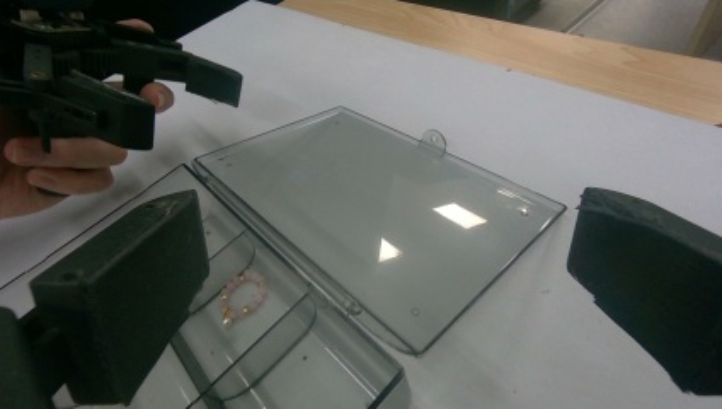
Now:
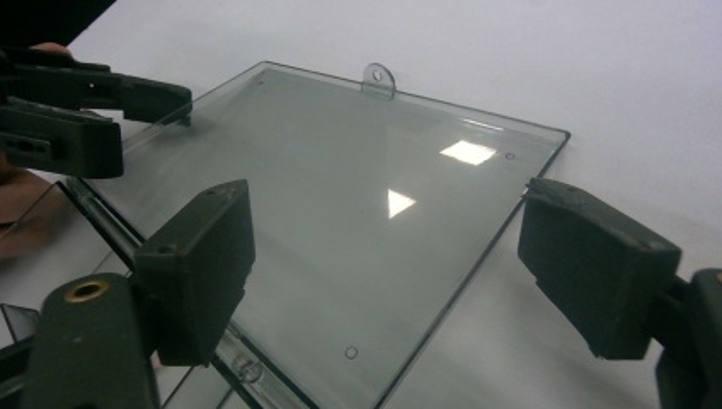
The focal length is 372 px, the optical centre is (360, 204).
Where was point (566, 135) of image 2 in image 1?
[563, 207]
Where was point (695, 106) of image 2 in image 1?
hidden
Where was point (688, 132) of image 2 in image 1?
hidden
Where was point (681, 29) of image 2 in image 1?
[648, 155]
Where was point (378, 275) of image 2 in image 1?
[419, 276]
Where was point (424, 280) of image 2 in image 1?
[453, 285]
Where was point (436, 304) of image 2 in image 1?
[460, 301]
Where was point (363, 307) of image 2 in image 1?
[406, 296]
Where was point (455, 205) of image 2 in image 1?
[480, 239]
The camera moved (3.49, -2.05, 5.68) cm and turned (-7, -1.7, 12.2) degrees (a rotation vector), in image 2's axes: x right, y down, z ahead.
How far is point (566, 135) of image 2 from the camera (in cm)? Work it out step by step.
In image 1: (563, 207)
Lens distortion: small
Corrected for the turn = (563, 207) rotated by (7, 1.7, -12.2) degrees = (571, 116)
Parallax in y = 116 - 135 = -19 px
Pixels from centre = 116 - 204 = -88 px
Depth = (focal length · move down - pixels from centre · move ahead) / parallax = (372 · (-2.05) - (-88) · 5.68) / (-19) = (-762.6 - (-499.84)) / (-19) = -262.76 / (-19) = 13.8 cm
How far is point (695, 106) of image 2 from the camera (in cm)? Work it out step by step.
In image 1: hidden, so can't triangulate
Estimated depth ≈ 12.9 cm
